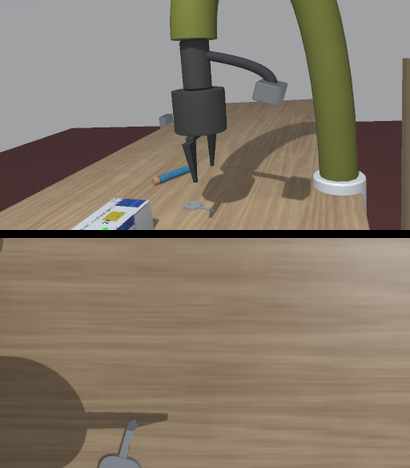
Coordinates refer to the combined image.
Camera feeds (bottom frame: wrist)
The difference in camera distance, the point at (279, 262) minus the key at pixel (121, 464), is -0.042 metres.
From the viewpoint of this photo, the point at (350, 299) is 0.189 metres away.
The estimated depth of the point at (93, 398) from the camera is 0.212 metres.
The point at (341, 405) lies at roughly 0.212 metres from the camera.
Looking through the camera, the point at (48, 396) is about 0.212 metres away.
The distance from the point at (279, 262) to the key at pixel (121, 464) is 0.168 metres.
